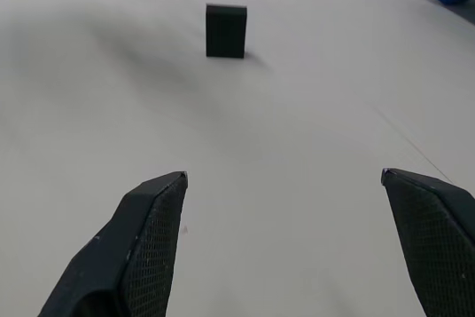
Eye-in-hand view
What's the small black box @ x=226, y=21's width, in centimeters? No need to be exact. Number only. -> 4
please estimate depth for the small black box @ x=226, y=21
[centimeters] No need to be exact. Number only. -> 33
